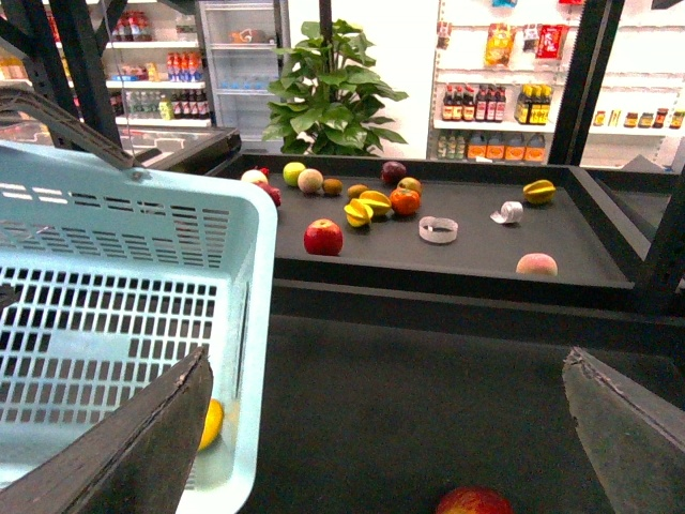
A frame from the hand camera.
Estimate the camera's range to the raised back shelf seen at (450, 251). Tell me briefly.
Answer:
Roughly 104.7 cm from the viewpoint.
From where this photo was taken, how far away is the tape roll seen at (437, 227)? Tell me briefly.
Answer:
Its depth is about 113.1 cm.
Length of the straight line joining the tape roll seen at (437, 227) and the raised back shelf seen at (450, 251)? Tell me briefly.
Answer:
Around 10.7 cm.
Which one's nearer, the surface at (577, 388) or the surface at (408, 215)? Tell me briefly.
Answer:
The surface at (577, 388) is nearer.
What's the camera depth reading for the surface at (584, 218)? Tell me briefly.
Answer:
Around 120.6 cm.
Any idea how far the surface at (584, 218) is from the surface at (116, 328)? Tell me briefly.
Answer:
approx 120.5 cm
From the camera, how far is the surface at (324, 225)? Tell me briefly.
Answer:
It's 101.4 cm away.
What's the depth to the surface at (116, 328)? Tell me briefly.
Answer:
Roughly 51.1 cm from the viewpoint.
